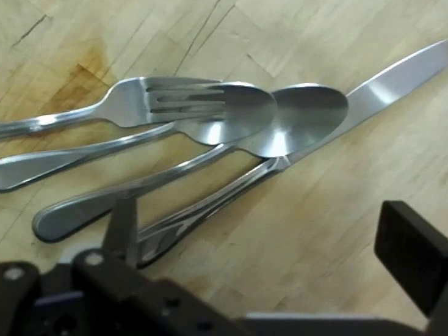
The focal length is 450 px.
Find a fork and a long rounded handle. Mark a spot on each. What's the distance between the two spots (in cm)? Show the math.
Fork: pixel (147, 99), depth ≈ 24.9 cm
Long rounded handle: pixel (74, 212), depth ≈ 26.8 cm
Gap in the image plane ≈ 7.9 cm
Depth gap = 26.8 - 24.9 = 1.9 cm
Distance = √(gap in the image plane² + depth gap²) = √(7.9² + 1.9²) = 8.1 cm
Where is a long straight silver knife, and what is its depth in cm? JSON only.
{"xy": [415, 69], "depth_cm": 27.2}
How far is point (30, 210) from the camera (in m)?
0.264
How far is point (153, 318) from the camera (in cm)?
8.6
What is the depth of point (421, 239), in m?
0.132
